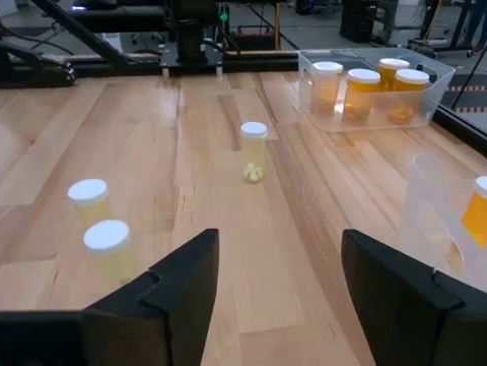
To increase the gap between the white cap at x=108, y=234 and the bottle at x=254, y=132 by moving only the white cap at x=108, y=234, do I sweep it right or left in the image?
left

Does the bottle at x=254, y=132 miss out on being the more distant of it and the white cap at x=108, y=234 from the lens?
no

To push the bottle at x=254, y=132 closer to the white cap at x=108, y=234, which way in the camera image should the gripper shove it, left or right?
left

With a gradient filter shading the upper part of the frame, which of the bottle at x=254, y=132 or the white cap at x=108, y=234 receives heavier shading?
the bottle

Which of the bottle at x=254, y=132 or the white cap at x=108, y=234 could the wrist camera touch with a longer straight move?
the bottle

